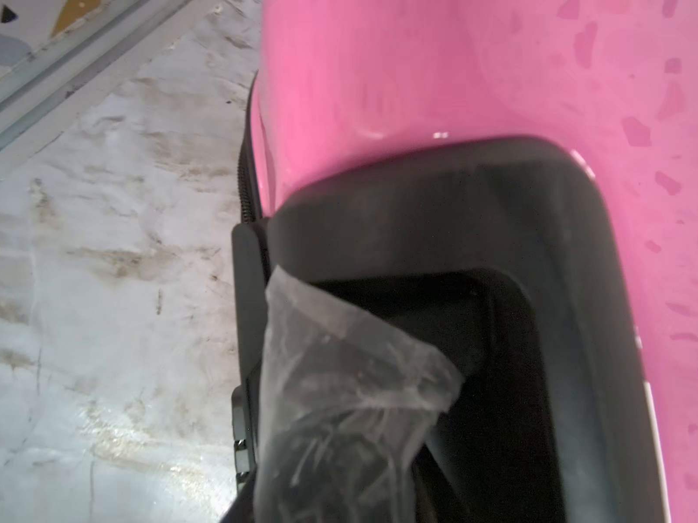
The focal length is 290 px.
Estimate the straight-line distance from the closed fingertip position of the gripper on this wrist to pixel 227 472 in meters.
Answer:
0.190

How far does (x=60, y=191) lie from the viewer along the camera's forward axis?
212mm

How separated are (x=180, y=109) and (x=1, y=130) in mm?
119

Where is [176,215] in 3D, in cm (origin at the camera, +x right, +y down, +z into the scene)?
(-13.6, -3.3, 23.3)

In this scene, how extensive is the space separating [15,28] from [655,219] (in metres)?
0.401

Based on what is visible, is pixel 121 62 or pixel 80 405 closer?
pixel 80 405

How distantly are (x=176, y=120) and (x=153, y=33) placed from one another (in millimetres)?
73

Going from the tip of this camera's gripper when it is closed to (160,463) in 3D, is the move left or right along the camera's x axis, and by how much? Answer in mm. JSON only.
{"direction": "left", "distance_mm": 139}

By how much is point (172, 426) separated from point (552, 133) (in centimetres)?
27.3

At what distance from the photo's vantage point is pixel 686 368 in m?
0.072

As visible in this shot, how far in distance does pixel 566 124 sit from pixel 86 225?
282 millimetres

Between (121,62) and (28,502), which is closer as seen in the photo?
(28,502)

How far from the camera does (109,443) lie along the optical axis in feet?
0.672

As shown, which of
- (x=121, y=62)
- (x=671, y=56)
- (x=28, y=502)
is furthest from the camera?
(x=121, y=62)

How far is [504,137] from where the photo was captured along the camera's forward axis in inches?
2.40

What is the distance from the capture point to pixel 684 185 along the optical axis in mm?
66

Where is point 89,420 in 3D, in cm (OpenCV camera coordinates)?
(-18.2, 10.4, 20.3)

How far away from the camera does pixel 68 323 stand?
20.5 cm

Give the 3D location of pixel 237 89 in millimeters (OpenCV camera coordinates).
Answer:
(-97, -139, 257)

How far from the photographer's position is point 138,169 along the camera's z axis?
0.749 feet

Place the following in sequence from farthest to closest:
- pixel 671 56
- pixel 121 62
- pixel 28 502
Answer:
pixel 121 62, pixel 28 502, pixel 671 56

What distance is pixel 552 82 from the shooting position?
61 mm

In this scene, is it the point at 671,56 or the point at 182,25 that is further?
the point at 182,25

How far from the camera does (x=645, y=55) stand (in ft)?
0.203

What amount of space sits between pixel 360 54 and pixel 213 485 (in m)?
0.277

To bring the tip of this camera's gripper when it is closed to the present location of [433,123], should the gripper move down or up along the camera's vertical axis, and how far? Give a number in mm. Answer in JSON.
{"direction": "up", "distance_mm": 79}

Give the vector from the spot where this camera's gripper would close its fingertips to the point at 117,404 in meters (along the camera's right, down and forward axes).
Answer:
(-0.167, 0.044, 0.114)
